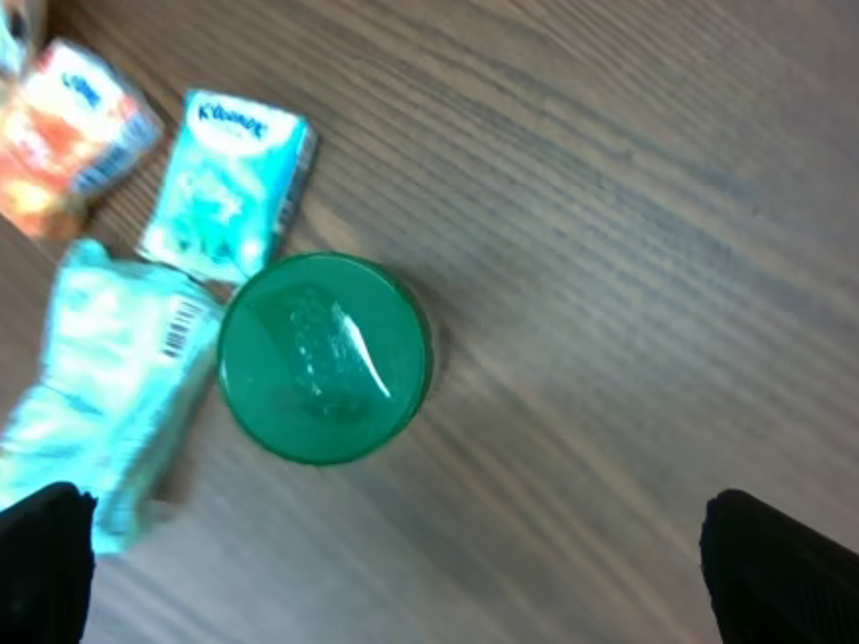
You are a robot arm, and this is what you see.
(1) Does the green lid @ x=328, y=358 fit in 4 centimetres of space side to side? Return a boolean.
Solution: False
